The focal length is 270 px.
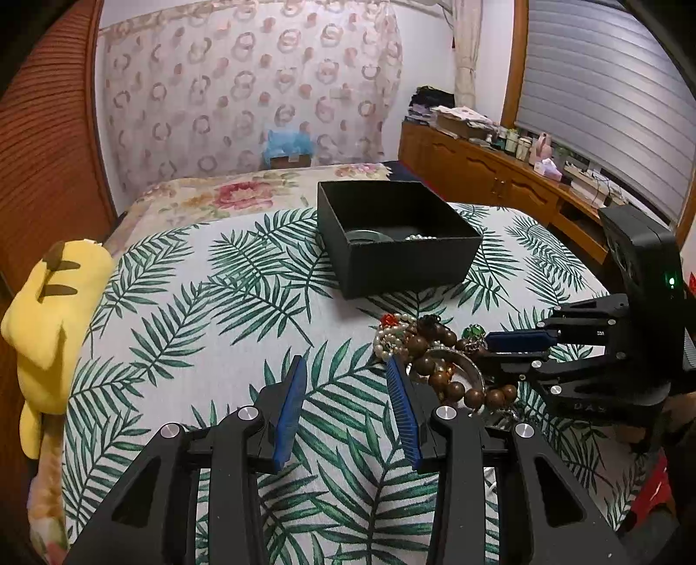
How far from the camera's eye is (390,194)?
297 millimetres

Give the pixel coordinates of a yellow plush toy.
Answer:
(48, 330)

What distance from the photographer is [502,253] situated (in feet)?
1.010

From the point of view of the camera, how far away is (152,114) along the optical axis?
116.6cm

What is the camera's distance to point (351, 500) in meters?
0.115

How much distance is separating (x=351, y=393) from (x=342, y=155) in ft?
7.054

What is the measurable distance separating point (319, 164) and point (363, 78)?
2.650ft

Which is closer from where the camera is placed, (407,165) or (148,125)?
(148,125)

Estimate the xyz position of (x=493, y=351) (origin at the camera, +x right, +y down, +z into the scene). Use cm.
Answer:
(11.7, 4.5, 18.9)

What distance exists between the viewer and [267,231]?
29.5cm

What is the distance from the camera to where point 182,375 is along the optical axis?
159 millimetres

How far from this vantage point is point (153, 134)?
1271 millimetres

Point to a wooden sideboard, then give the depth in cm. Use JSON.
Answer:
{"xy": [500, 174], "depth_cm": 123.2}

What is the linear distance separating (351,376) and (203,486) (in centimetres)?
12.2

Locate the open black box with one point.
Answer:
[392,235]

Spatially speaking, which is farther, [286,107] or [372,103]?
[372,103]

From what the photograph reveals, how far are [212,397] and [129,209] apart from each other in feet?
4.149

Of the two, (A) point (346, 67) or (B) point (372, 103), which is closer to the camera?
(A) point (346, 67)

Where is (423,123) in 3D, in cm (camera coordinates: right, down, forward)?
(60.6, -137.1, 175.1)

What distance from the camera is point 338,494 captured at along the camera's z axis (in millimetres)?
118
